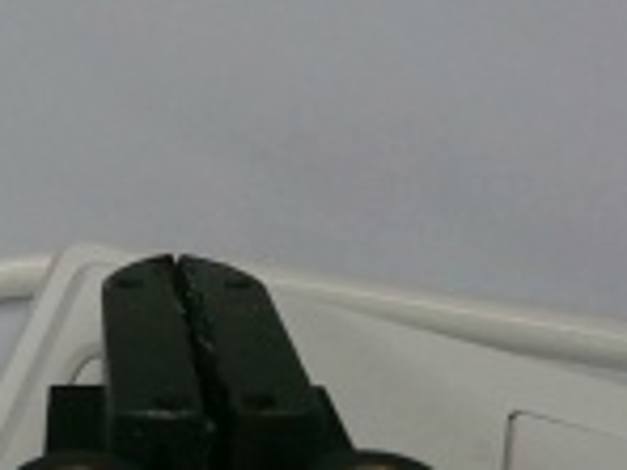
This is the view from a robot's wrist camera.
[request] Can you see whether point (150, 353) or point (404, 251) is farther from the camera?
Options: point (404, 251) | point (150, 353)
[reply] point (404, 251)
[request] How far away from the viewer does point (624, 188) sit?
Options: 3.3 inches | 7.2 inches
[reply] 7.2 inches
[request] What distance is there between point (574, 10) and point (404, 251)?
Options: 3.2 inches | 2.2 inches
[reply] 3.2 inches
[request] How much more remote from the camera is point (574, 10) than point (480, 434)?
Options: 2.1 inches | 0.6 inches | 3.9 inches | 1.1 inches
[reply] 3.9 inches
[request] What's the camera's distance to point (31, 235)?
Options: 6.1 inches | 3.4 inches | 10.9 inches | 19.5 inches
[reply] 6.1 inches
